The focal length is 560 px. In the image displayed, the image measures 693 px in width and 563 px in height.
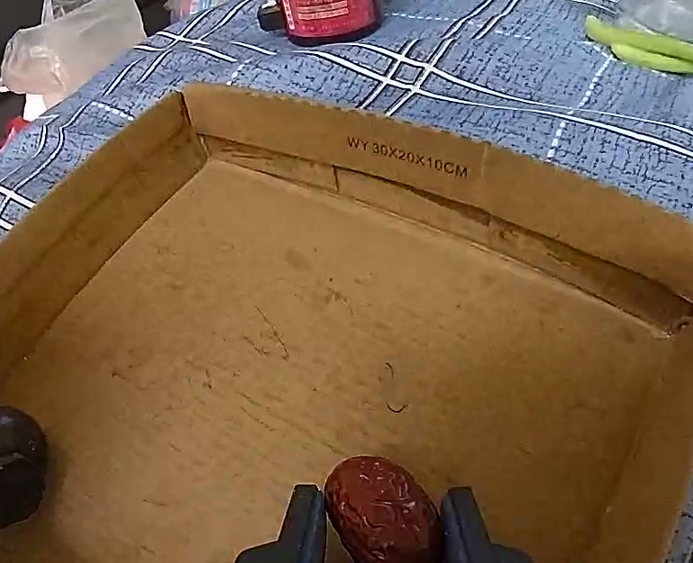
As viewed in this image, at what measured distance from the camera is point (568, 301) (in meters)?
0.157

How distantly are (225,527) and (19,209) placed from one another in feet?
0.649

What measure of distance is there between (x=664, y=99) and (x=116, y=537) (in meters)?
0.278

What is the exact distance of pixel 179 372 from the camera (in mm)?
163

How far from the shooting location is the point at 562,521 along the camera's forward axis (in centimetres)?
11.8

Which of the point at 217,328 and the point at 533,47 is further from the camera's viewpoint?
the point at 533,47

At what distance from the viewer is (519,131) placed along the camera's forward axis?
0.701 feet

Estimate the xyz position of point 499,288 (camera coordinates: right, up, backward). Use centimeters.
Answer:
(4.6, -0.2, -16.4)

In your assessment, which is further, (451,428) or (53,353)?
(53,353)

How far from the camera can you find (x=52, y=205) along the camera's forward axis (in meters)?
0.181

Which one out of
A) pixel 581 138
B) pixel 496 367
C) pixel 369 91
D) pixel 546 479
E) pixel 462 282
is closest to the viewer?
pixel 546 479

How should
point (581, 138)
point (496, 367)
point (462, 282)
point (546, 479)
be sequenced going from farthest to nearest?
point (581, 138)
point (462, 282)
point (496, 367)
point (546, 479)

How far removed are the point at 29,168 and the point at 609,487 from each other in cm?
29.1

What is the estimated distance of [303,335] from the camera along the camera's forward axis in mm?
164

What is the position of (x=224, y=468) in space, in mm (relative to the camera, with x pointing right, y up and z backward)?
(-33, -49, -139)

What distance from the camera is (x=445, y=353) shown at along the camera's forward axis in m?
0.153

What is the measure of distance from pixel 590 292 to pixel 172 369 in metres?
0.130

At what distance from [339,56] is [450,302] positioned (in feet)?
0.533

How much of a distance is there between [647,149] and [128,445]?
0.217 meters

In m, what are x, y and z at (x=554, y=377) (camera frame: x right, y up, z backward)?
(0.057, -0.026, -0.143)

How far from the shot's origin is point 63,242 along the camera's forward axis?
18.7 cm

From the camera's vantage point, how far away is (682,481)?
0.087 metres

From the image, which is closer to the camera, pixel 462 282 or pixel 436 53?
pixel 462 282
